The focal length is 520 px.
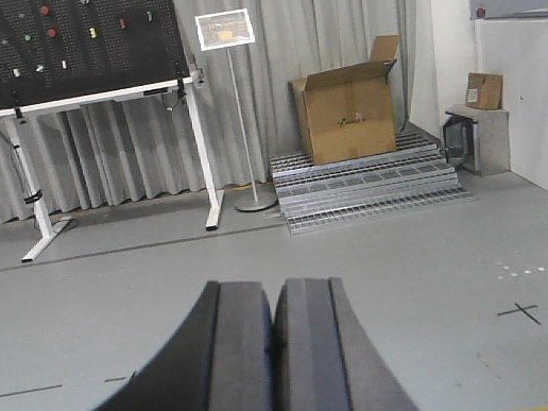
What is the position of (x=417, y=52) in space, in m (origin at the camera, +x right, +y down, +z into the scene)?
(0.935, -0.995, 3.386)

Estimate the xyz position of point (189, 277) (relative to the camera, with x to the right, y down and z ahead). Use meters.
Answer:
(-0.380, 0.325, 2.382)

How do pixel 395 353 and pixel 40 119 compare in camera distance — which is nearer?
pixel 395 353

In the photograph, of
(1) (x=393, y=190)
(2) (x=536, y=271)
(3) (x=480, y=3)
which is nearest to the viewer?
(2) (x=536, y=271)

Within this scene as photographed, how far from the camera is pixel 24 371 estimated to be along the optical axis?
6.221ft

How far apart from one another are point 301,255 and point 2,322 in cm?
132.0

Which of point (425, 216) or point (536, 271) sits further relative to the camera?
point (425, 216)

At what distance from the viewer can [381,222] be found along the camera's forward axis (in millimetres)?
2640

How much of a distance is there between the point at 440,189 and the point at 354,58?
112.7 cm

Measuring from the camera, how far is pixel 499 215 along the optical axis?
2.494 metres

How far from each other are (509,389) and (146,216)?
2410mm

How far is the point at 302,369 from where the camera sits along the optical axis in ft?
0.302

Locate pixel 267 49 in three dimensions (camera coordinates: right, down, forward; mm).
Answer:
(-45, -1019, 3385)

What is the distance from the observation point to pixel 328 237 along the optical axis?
101.27 inches

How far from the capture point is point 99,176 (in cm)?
350.1

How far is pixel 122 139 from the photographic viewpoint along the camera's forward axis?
134.43 inches

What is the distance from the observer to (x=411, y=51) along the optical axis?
11.050 feet

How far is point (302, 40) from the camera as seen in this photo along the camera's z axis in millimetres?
3383

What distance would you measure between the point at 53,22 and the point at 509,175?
8.368 feet

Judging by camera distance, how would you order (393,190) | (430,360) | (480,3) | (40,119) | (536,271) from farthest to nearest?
(40,119) → (393,190) → (480,3) → (536,271) → (430,360)

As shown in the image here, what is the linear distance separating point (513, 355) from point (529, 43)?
1.660m

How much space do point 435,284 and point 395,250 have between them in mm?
343

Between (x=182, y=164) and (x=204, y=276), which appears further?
(x=182, y=164)
